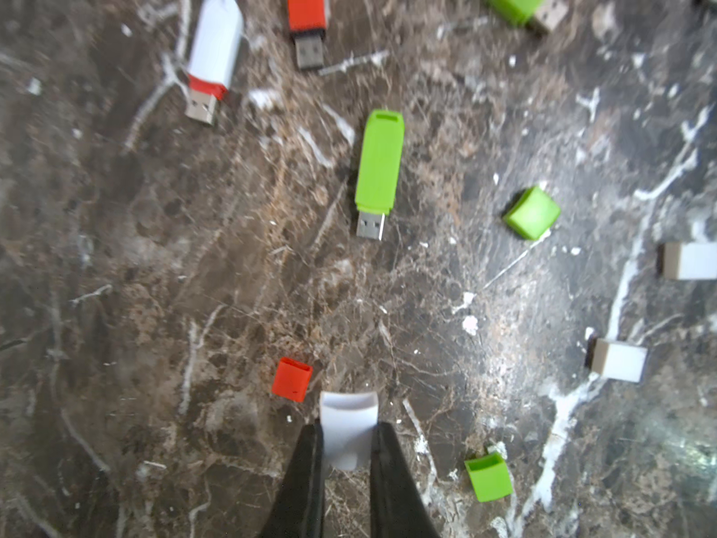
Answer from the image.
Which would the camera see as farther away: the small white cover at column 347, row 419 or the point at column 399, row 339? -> the point at column 399, row 339
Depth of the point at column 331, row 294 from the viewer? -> 0.155 meters
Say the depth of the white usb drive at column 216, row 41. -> 0.140 meters
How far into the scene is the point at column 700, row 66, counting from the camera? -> 0.146 meters
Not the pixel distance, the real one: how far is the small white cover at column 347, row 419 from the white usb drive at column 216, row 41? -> 0.165 meters
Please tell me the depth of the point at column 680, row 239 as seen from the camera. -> 0.151 meters
